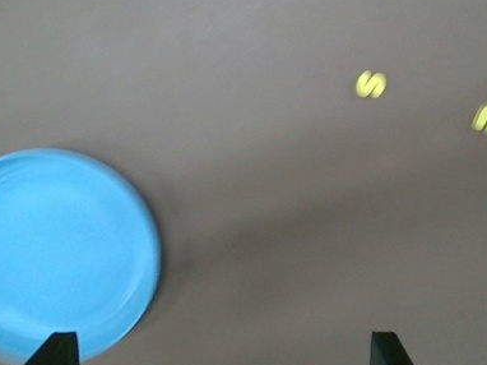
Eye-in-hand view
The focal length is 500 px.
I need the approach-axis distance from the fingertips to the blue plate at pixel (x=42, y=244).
11.2in
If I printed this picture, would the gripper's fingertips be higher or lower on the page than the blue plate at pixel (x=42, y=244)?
lower
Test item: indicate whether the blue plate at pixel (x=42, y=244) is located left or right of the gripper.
left
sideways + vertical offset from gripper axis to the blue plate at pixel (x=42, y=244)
left by 7.4in, down by 1.8in
